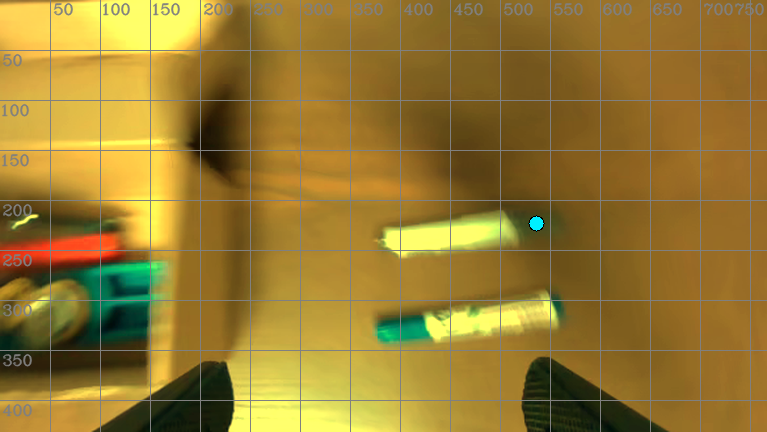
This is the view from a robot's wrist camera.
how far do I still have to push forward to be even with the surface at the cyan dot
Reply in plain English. It's 0.235m.
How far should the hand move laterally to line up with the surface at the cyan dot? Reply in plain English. Estimate: 0.126m right.
